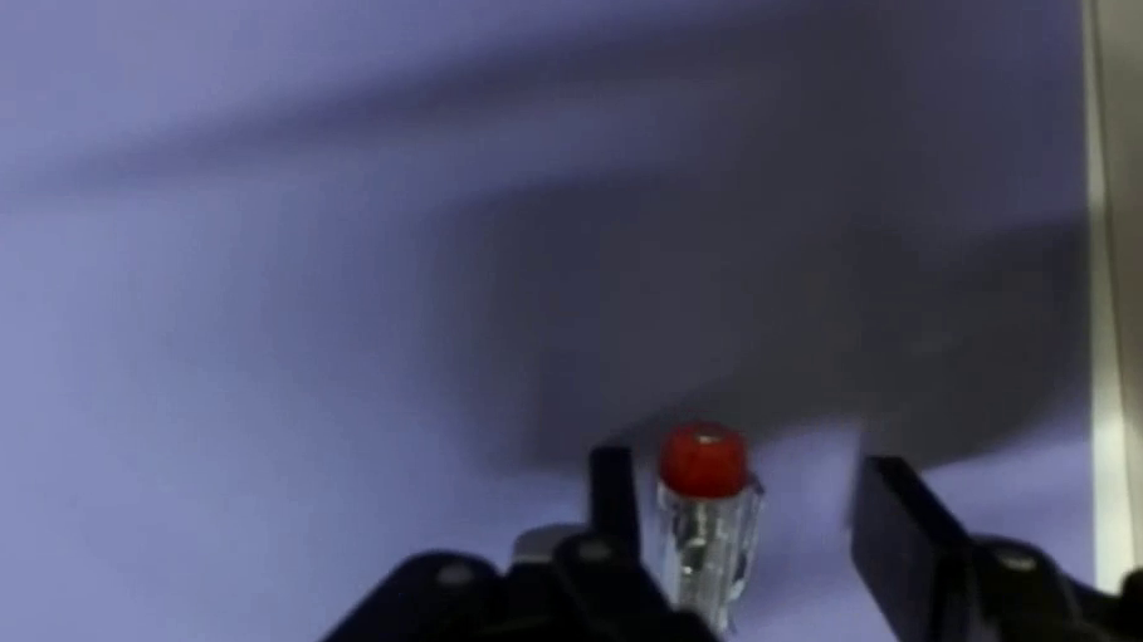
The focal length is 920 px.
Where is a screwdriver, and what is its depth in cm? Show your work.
Position in the image: (706, 528)
Opposite edges: (667, 527), (758, 532)
Size in the image = √((758 − 667)² + (532 − 527)²) = 91 px
Actual size ≈ 1.8 cm
Distance = focal length × actual size ÷ size in the image = 920 × 1.8 ÷ 91 = 18.2 cm
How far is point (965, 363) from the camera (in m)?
0.17
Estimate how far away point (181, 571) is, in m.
0.17
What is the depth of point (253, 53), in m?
0.14
